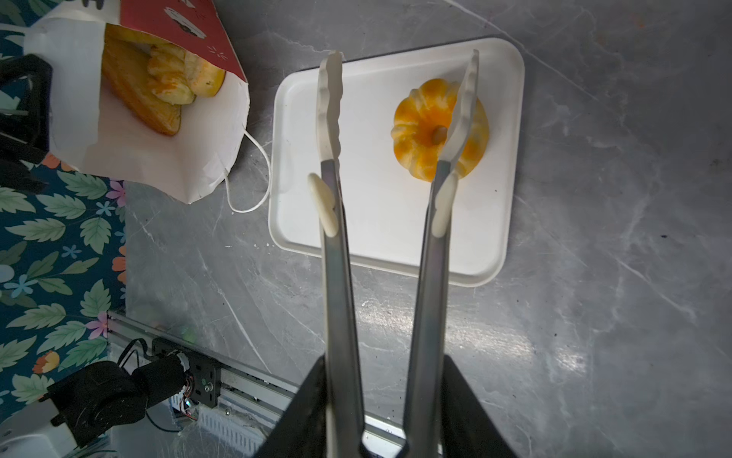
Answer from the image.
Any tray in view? Yes
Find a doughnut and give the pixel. <420, 115>
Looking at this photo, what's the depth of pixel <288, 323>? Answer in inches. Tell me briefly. The camera is 14.5 inches from pixel <288, 323>.
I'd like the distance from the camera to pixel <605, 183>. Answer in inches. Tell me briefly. 8.5 inches.
